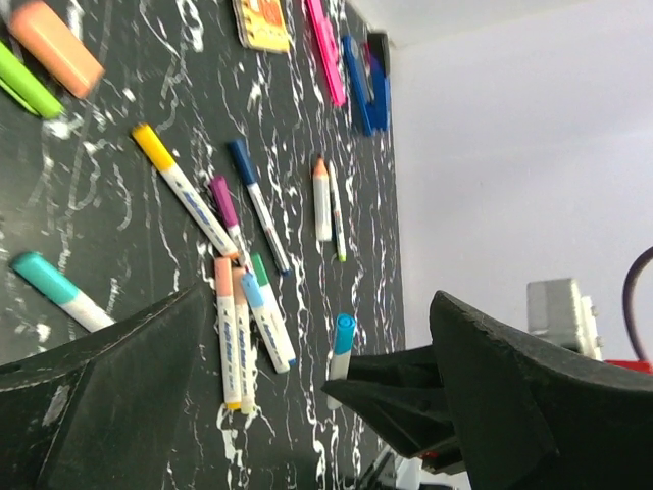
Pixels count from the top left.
For alignment with the peach cap at 56,46, the direction of travel is left.
Taken left-right from the claw, the held pen at 343,346 is located 1.7cm to the right.
Ignoring sideways offset, the peach cap at 56,46 is ahead of the fingertips along the tool axis by 12.4cm.
